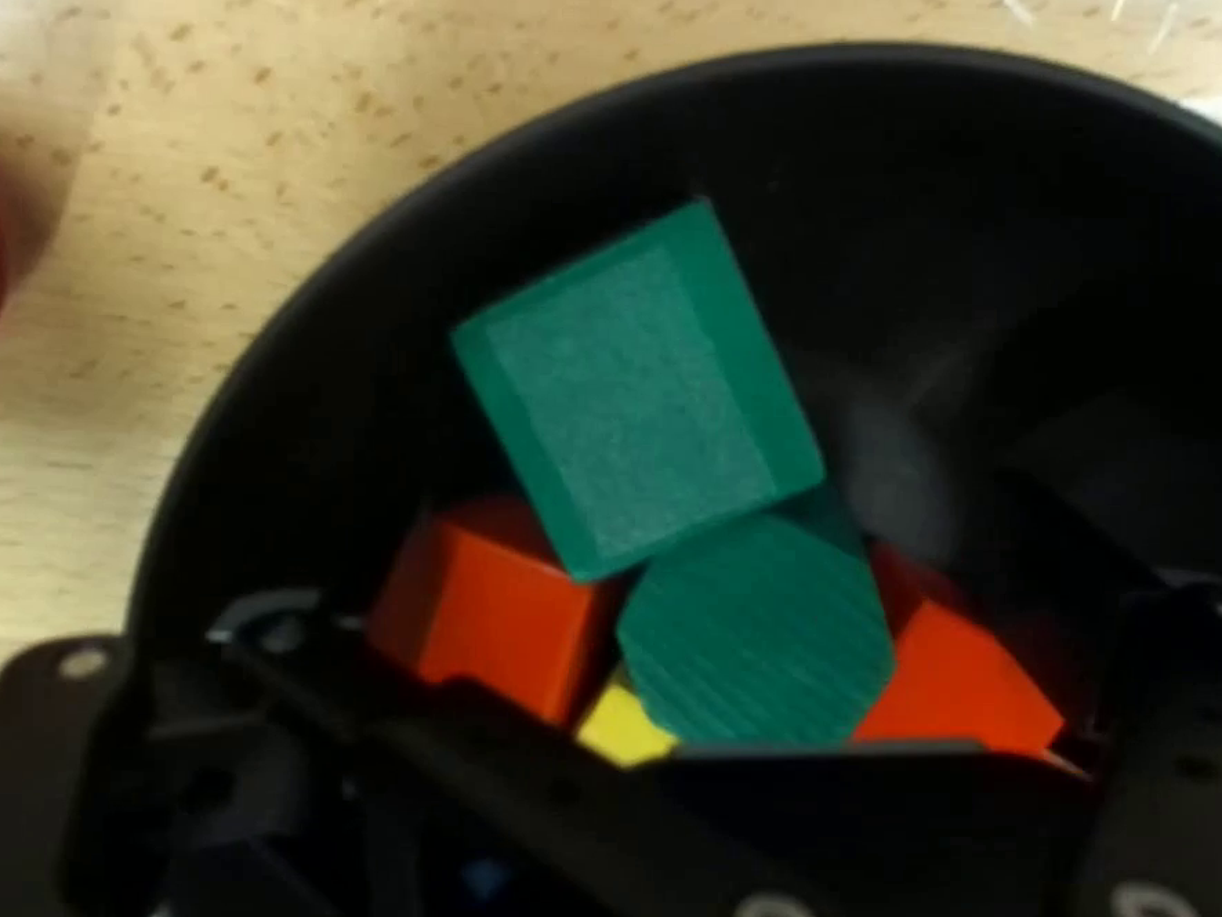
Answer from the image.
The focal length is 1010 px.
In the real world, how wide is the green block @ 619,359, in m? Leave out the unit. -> 0.036
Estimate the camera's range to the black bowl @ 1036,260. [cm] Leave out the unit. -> 14.6
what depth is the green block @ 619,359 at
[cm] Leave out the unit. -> 12.7
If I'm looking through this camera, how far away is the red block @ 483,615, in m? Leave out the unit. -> 0.148
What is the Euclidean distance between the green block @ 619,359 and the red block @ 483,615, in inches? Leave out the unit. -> 1.7
